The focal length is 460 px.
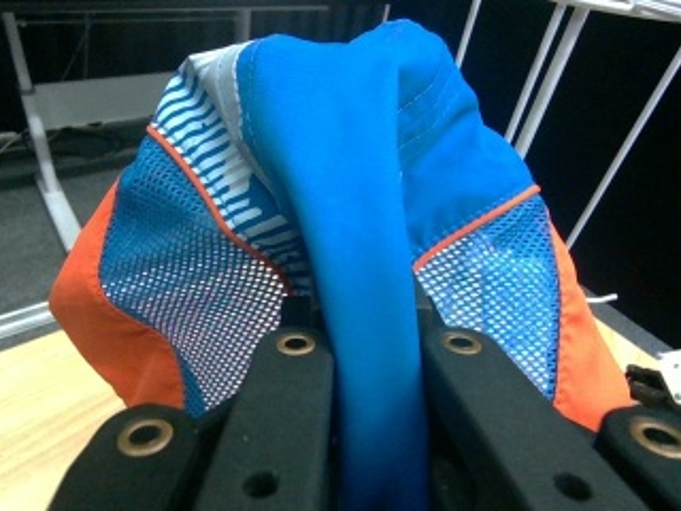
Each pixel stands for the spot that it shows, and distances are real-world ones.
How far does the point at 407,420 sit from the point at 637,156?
1441mm

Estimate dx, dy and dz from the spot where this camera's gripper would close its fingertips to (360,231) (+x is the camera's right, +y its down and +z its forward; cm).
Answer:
(0.1, -1.1, -3.2)

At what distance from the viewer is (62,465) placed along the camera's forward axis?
0.374m

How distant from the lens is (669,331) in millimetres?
1359

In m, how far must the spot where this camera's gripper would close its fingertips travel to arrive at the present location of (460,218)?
0.031

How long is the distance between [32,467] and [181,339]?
1.241ft

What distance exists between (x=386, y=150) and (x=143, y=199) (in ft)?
0.198

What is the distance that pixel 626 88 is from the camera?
1192 mm

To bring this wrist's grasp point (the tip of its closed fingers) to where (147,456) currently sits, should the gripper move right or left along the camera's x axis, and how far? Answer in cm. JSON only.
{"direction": "left", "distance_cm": 2.5}

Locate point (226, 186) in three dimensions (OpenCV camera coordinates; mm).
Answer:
(-25, -15, 101)

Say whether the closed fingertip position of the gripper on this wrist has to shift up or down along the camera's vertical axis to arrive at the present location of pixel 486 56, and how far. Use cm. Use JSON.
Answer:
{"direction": "up", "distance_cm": 62.4}

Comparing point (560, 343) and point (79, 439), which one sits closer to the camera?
point (560, 343)

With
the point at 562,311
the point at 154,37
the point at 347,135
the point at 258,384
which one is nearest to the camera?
the point at 258,384

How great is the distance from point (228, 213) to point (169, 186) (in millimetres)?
18

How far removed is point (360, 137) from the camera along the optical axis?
8.8cm

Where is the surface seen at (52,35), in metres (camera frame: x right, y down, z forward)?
(-1.042, -0.797, 1.577)

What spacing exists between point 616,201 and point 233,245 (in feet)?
4.857

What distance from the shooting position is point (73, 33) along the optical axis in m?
1.610

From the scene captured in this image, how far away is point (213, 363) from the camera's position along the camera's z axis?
0.341 ft

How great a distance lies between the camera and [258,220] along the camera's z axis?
0.099 metres

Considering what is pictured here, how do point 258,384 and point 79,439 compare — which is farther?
point 79,439

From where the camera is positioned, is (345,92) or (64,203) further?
(64,203)

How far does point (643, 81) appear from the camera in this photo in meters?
1.156

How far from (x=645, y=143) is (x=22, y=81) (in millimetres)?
1710

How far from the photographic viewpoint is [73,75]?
169.3 cm

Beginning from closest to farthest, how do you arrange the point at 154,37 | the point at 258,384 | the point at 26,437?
1. the point at 258,384
2. the point at 26,437
3. the point at 154,37

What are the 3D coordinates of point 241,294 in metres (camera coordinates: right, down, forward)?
(-0.022, 0.009, 0.102)
